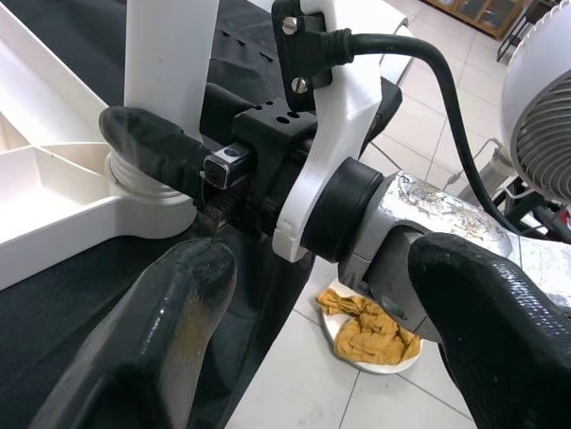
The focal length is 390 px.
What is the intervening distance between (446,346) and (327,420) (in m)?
0.87

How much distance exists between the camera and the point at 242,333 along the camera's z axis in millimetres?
246

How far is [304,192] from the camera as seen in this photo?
0.15 meters

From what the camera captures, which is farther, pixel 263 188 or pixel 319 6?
pixel 263 188

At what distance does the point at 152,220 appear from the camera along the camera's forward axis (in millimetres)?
237

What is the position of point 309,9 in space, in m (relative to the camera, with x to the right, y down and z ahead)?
(0.008, -0.069, 0.132)

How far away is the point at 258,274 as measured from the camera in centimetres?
27.2

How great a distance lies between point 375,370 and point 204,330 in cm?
90.1

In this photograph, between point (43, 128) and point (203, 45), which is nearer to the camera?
point (203, 45)

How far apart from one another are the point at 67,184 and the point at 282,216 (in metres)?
0.15

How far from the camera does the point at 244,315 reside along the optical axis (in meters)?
0.25

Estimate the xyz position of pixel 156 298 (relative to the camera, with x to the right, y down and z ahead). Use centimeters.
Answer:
(-2.1, 1.4, 6.5)

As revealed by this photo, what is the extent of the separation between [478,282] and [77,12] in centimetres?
44.5

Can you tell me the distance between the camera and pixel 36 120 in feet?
0.88

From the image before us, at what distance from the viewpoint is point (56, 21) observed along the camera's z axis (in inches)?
14.61

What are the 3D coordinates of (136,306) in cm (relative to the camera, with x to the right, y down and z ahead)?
(-2.4, 1.5, 6.5)

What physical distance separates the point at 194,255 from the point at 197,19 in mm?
130

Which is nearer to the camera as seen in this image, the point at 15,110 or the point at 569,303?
the point at 569,303

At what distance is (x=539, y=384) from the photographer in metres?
0.06

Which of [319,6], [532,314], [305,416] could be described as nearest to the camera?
[532,314]

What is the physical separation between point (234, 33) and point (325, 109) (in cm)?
37.4

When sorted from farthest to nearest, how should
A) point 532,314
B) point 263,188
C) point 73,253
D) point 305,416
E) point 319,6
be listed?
point 305,416 > point 73,253 > point 263,188 > point 319,6 > point 532,314

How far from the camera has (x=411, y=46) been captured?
12.9cm
